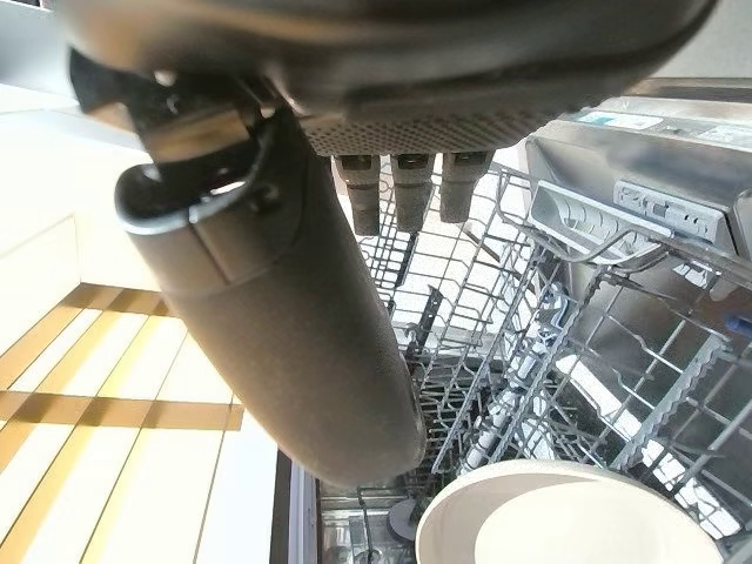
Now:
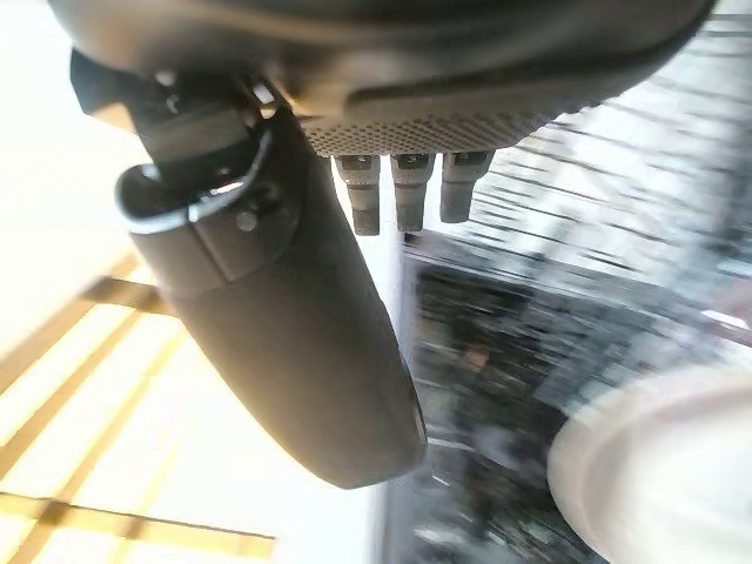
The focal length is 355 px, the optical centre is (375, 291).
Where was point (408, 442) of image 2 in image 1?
on the gripper
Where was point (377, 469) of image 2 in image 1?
on the gripper
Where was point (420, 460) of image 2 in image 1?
moved
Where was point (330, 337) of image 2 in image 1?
on the gripper
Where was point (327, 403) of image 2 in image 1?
on the gripper
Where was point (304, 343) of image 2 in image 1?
on the gripper
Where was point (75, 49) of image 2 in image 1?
on the gripper
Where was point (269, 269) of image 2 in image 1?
on the gripper
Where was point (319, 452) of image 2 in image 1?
on the gripper
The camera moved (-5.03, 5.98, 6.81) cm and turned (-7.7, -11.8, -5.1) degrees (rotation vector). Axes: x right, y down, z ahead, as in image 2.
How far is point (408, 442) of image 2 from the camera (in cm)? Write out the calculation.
Same point in image 1: it moves with the camera, so can't triangulate
Depth by eye ~ 8.6 cm
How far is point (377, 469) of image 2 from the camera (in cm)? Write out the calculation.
Same point in image 1: it moves with the camera, so can't triangulate
Depth by eye ~ 8.4 cm
